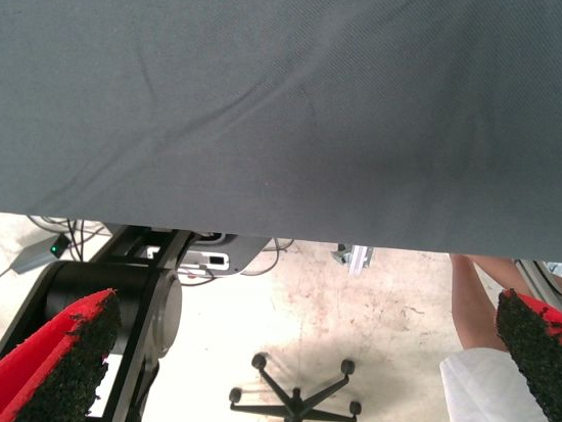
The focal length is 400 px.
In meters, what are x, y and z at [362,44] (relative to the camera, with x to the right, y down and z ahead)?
(0.036, -0.073, 0.173)

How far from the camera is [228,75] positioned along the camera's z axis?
0.602 feet

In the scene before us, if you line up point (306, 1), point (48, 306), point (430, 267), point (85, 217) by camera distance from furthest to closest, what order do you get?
point (430, 267) → point (48, 306) → point (85, 217) → point (306, 1)

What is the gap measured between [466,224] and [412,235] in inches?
1.23

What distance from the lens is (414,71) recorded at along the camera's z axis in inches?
7.08

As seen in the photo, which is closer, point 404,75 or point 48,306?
point 404,75

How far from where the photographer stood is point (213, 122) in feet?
0.648

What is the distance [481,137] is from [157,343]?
419 millimetres

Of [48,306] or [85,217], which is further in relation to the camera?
[48,306]

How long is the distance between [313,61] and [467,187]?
109 millimetres

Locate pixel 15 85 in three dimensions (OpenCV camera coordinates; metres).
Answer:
(-0.130, -0.062, 0.189)

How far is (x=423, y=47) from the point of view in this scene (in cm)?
17.4

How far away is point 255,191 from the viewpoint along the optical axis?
8.73 inches

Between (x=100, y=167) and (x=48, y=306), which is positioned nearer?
(x=100, y=167)

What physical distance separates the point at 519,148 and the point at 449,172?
0.116 ft

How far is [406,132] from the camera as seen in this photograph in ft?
0.649

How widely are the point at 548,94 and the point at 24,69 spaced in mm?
248

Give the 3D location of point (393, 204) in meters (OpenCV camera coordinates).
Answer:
(0.064, -0.003, 0.224)

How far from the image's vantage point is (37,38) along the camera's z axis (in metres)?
0.176

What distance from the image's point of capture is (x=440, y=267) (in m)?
1.088

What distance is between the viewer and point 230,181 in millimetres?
218

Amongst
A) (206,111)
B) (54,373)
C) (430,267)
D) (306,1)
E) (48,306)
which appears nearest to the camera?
(54,373)

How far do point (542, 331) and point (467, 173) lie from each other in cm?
14.6
